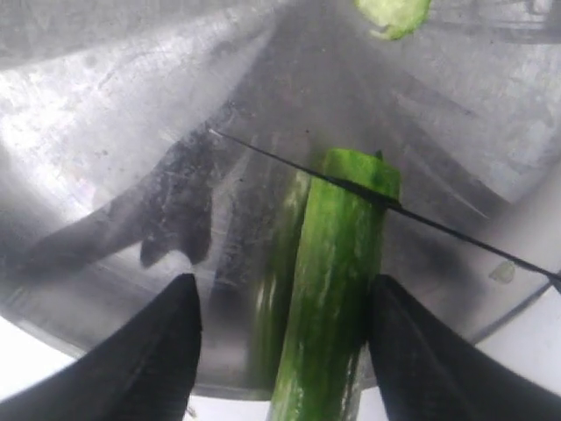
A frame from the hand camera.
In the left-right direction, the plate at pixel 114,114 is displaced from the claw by 4.7cm to the left.
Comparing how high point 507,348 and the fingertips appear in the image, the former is lower.
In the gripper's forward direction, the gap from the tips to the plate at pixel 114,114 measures 1.7cm.
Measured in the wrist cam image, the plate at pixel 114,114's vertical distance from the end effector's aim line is 5.0cm up.
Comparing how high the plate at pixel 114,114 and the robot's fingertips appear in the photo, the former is higher.
